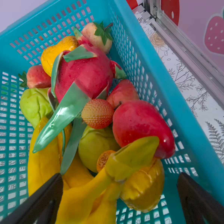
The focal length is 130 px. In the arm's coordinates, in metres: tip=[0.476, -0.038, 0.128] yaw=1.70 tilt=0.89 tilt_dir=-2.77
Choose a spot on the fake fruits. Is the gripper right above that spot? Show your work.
Fake fruits: at (90, 116)
Spot straight below the gripper: (119, 180)
Gap right in the picture ≈ -0.041 m
Gap up in the picture ≈ 0.059 m
Picture right, in the arm's axes = (cos(yaw), sin(yaw)) = (cos(1.70), sin(1.70)) = (-0.129, 0.992)
Picture up, in the arm's axes = (-sin(yaw), cos(yaw)) = (-0.992, -0.129)
Move = gap right × picture right + gap up × picture up = -0.041 × (-0.129, 0.992) + 0.059 × (-0.992, -0.129) = (-0.053, -0.048) m
Goal = tip + move = (0.476, -0.038) + (-0.053, -0.048) = (0.423, -0.086) m
Distance to move = √((-0.053)² + (-0.048)²) = 0.072 m
Lined up (within 0.02 m)? 0.072 ≥ 0.02, so no
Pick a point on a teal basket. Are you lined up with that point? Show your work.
Teal basket: at (147, 81)
Spot straight below the gripper: (119, 180)
Gap right in the picture ≈ 0.026 m
Gap up in the picture ≈ 0.094 m
Picture right, in the arm's axes = (cos(yaw), sin(yaw)) = (cos(1.70), sin(1.70)) = (-0.129, 0.992)
Picture up, in the arm's axes = (-sin(yaw), cos(yaw)) = (-0.992, -0.129)
Move = gap right × picture right + gap up × picture up = 0.026 × (-0.129, 0.992) + 0.094 × (-0.992, -0.129) = (-0.097, 0.014) m
Goal = tip + move = (0.476, -0.038) + (-0.097, 0.014) = (0.379, -0.024) m
Distance to move = √((-0.097)² + 0.014²) = 0.098 m
Lined up (within 0.02 m)? 0.098 ≥ 0.02, so no
